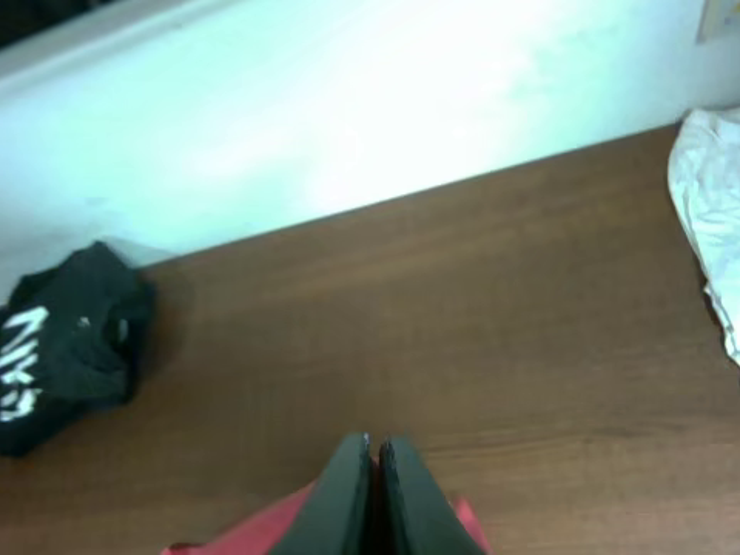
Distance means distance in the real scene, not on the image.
Operator: How far are the spot at 30,307 and the spot at 84,429 from each other?
Robot: about 9.1 inches
Operator: If you measured from the camera, would the spot at 84,429 or the spot at 574,520 be closer?
Robot: the spot at 574,520
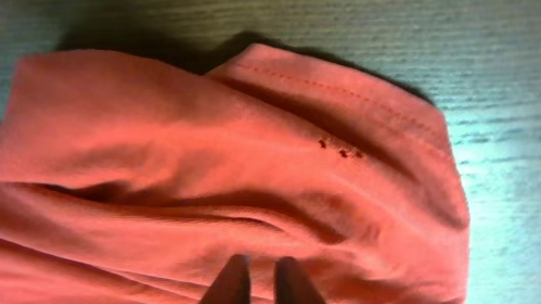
Operator: How far are the spot at 195,295 and the spot at 408,144 from each other?
Robot: about 4.9 inches
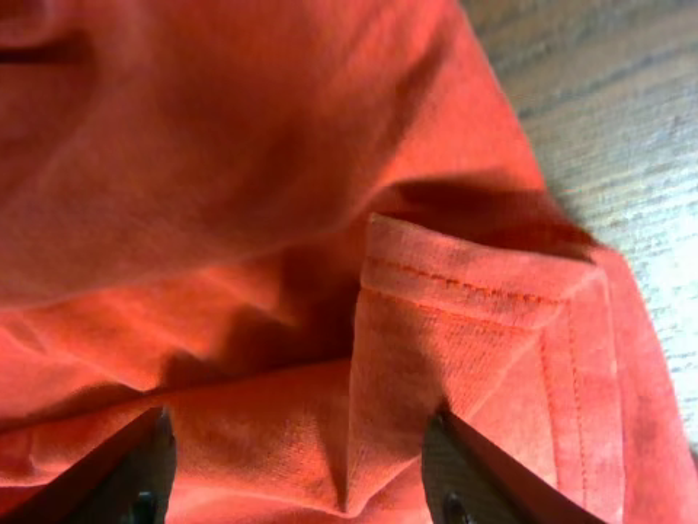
Operator: How far are the spot at 137,56 and the spot at 457,109 from each other?
Robot: about 2.5 inches
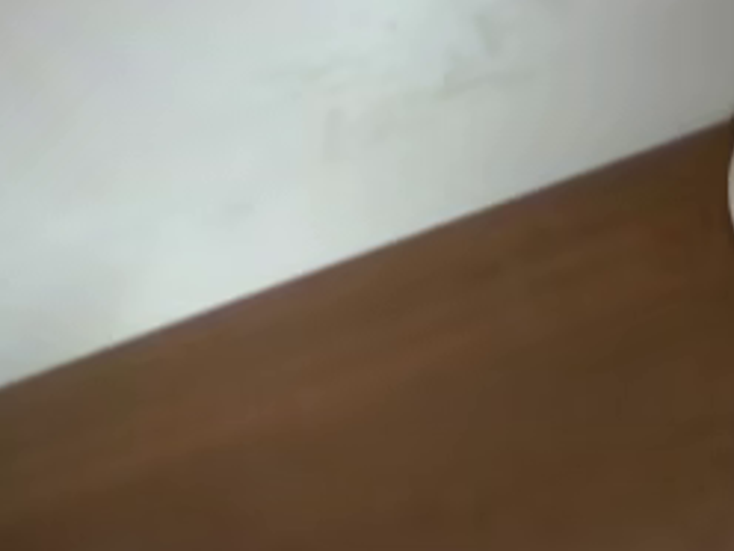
Operator: How far are the spot at 415,176 and the spot at 28,445 from each other?
Robot: about 16.2 inches
